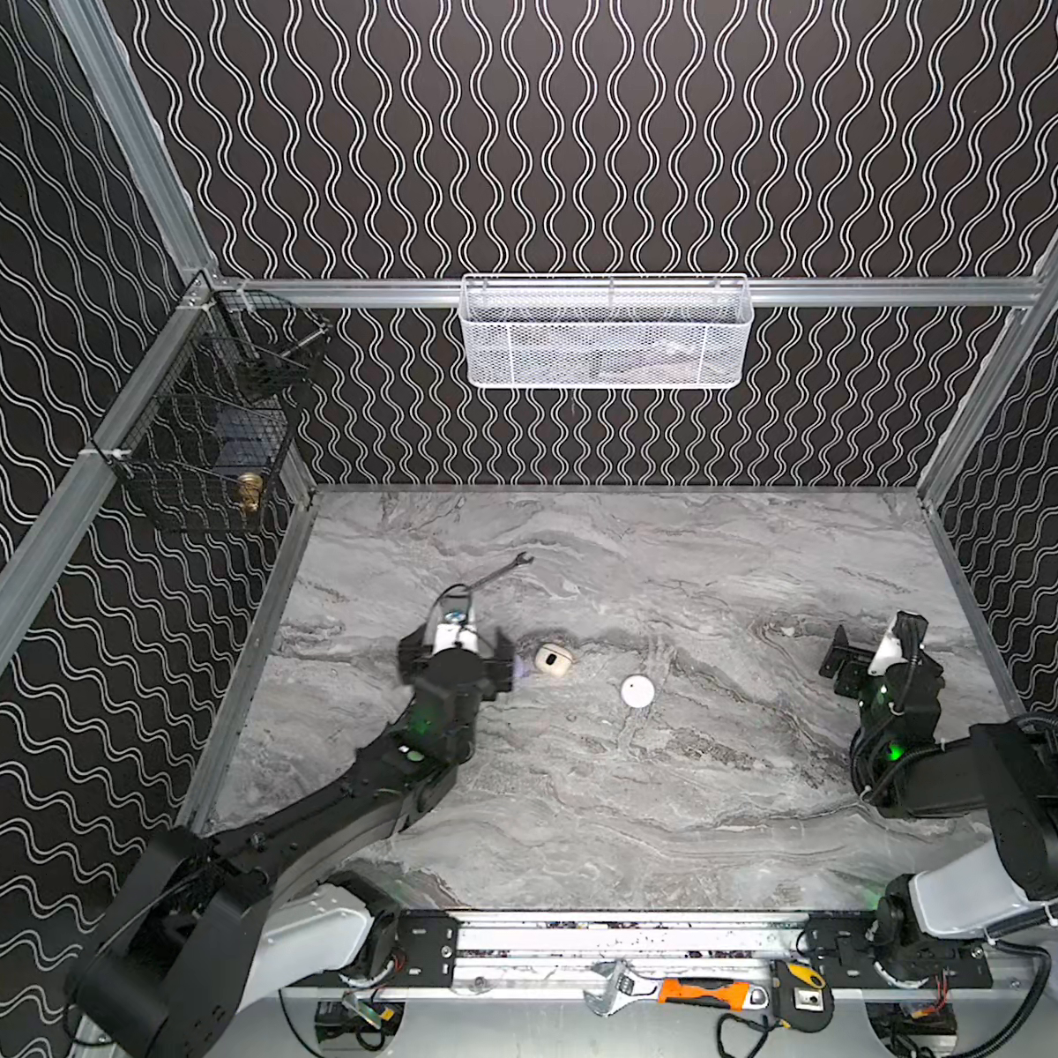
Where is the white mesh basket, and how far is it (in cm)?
(557, 329), 61.1 cm
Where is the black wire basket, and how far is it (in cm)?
(209, 447), 95.7 cm
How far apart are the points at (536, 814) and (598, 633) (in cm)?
28.9
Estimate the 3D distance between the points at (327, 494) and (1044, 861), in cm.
116.9
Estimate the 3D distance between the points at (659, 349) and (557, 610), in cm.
43.3
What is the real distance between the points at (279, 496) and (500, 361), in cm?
56.0
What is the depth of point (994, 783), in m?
0.511
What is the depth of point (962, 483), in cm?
118.0
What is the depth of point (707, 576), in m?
1.110
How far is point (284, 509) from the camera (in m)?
1.224
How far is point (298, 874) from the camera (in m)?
0.487
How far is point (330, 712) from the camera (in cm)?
95.2
